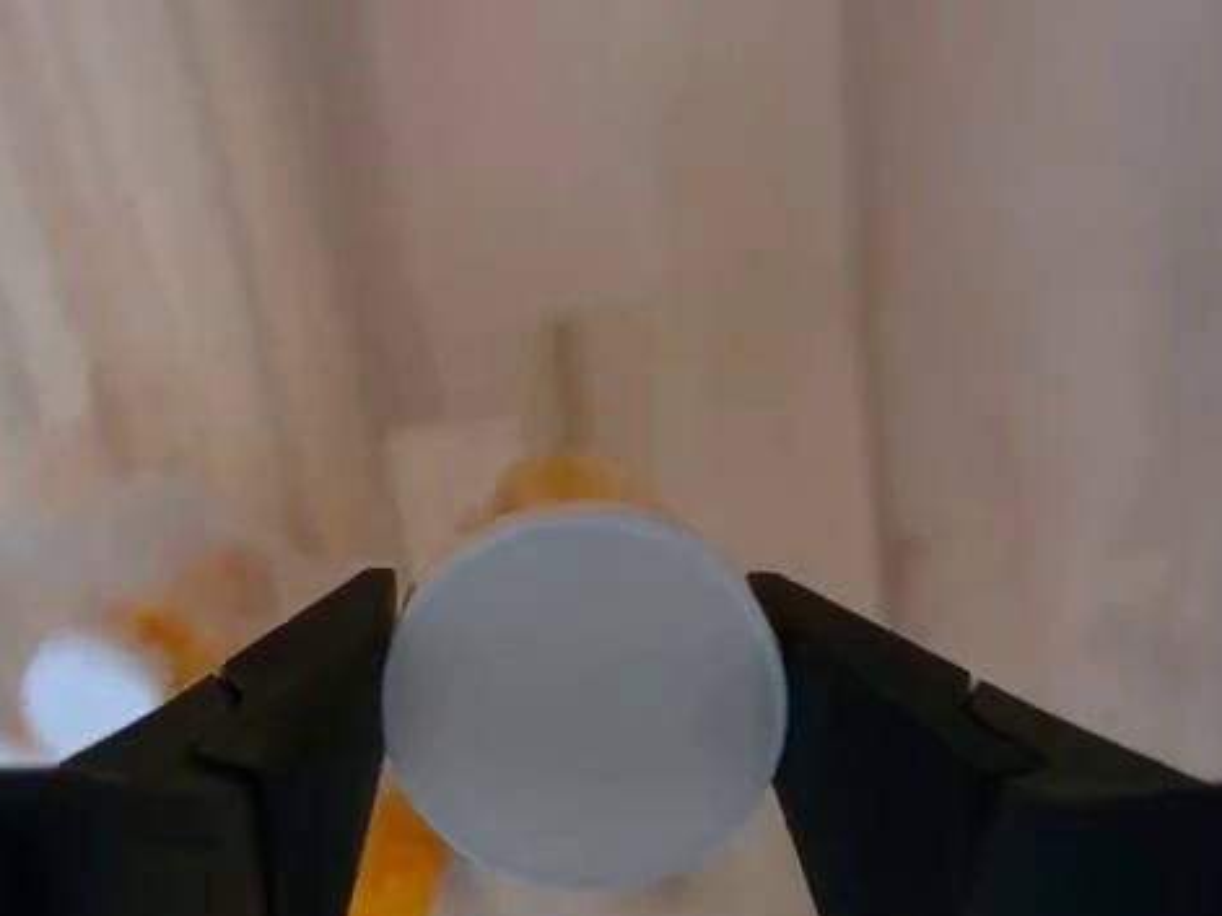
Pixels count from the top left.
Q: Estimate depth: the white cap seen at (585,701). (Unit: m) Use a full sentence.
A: The white cap seen at (585,701) lies at roughly 0.091 m from the camera.
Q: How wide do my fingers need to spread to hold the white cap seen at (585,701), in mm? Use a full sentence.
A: From the image, the width of the white cap seen at (585,701) is estimated at 42 mm.
